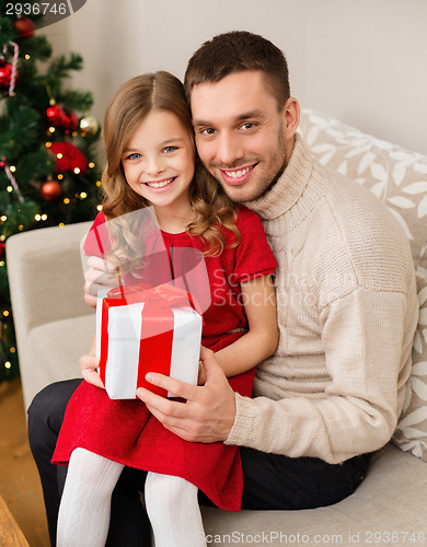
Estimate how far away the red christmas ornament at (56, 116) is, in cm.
223.2
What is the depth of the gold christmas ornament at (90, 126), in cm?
232.8
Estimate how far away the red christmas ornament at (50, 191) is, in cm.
229.7
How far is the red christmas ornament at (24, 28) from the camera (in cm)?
211.9
